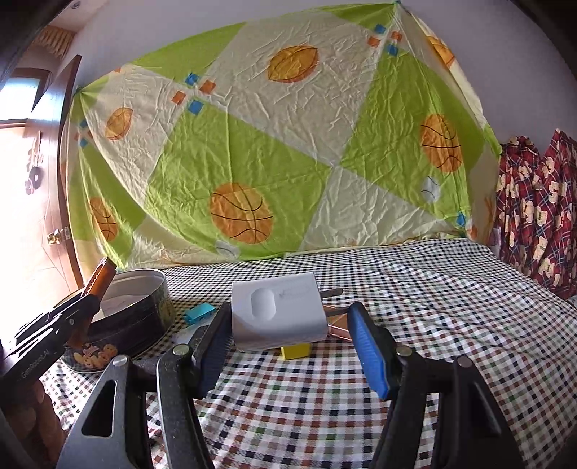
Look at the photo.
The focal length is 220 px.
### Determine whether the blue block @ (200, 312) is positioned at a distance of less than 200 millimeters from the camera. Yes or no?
no

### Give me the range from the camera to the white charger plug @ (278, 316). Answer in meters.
around 0.104 meters

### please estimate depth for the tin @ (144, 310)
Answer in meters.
around 0.242 meters

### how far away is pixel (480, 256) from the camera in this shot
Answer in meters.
around 0.364 meters

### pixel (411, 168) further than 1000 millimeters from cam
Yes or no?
no

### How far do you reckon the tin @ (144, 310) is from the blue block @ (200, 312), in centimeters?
around 8.0 centimeters

